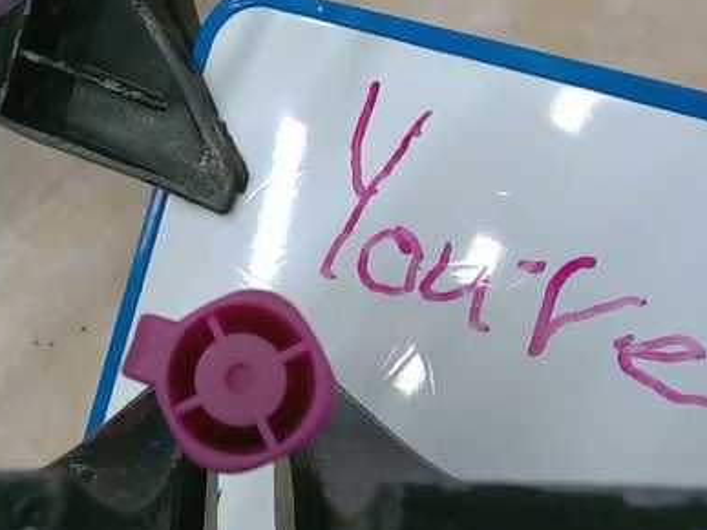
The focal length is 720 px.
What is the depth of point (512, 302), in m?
0.17
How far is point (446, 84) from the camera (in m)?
0.18
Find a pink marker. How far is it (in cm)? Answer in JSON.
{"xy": [242, 379], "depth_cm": 7.2}
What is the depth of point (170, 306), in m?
0.23
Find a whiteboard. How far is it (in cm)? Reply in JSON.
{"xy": [574, 271], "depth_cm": 16.8}
